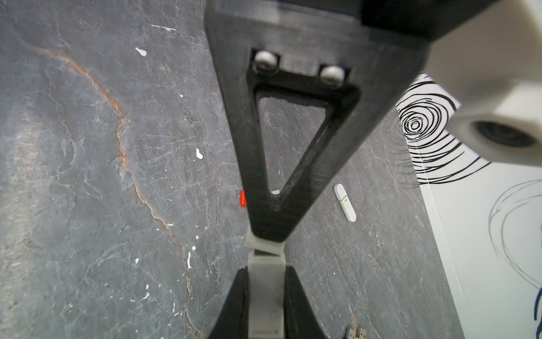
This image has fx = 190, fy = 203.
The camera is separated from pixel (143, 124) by 18.5 cm.
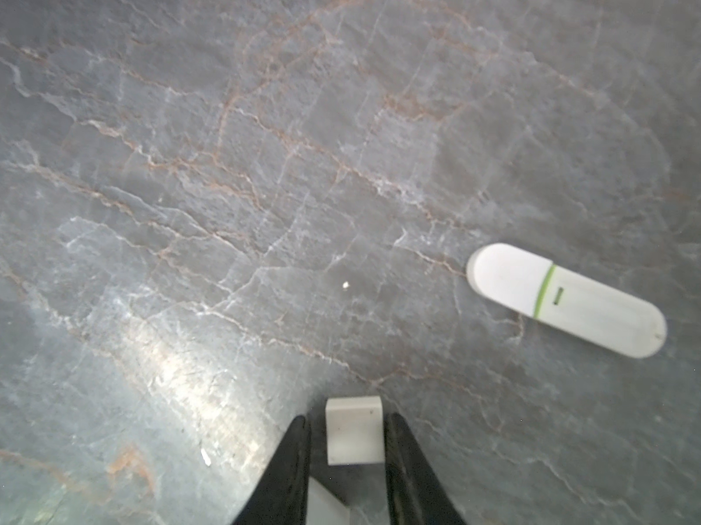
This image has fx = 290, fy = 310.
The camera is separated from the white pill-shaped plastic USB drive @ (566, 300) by 9.0 cm.
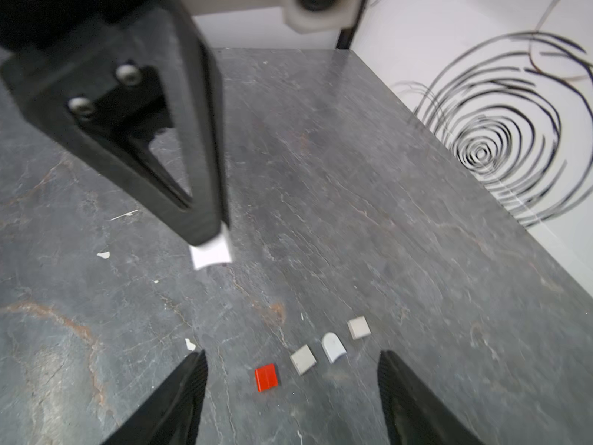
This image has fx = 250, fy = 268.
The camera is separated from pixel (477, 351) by 27.8 cm.
